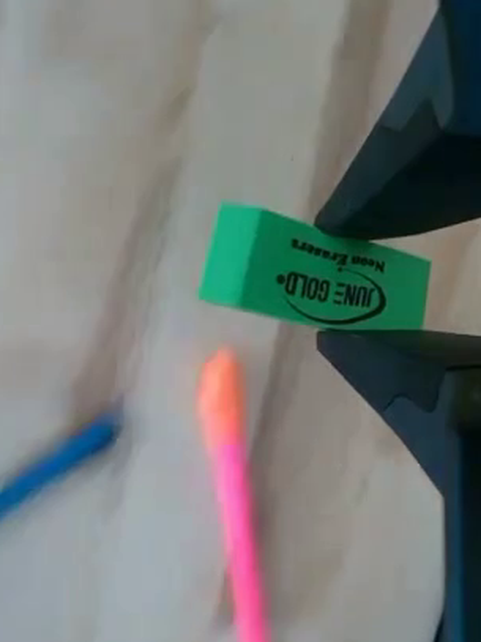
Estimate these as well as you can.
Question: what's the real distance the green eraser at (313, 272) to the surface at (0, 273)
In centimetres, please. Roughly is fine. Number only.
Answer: 9

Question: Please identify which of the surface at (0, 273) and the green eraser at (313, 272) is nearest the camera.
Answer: green eraser at (313, 272)

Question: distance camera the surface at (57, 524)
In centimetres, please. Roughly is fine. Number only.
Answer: 16

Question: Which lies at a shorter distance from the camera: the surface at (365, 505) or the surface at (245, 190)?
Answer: surface at (245, 190)

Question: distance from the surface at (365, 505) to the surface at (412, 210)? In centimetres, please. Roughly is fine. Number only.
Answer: 13

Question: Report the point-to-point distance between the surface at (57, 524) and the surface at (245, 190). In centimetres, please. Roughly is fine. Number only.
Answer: 12

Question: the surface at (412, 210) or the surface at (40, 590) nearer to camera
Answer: surface at (412, 210)

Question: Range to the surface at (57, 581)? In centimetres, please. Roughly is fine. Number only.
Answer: 16

